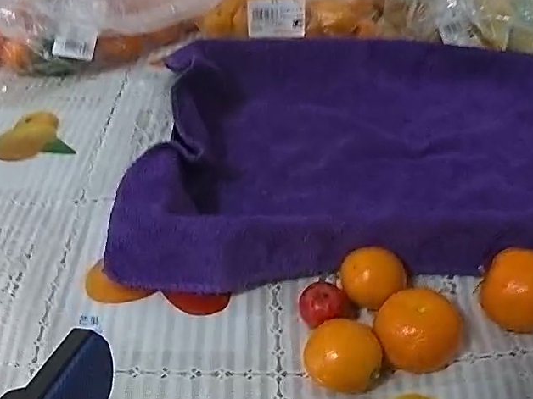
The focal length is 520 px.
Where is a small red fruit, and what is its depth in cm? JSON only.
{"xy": [323, 302], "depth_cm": 24.5}
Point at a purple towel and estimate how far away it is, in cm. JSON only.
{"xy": [397, 150], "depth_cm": 35.7}
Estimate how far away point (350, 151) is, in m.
0.350
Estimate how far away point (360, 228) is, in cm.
26.2
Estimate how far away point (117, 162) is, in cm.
33.5
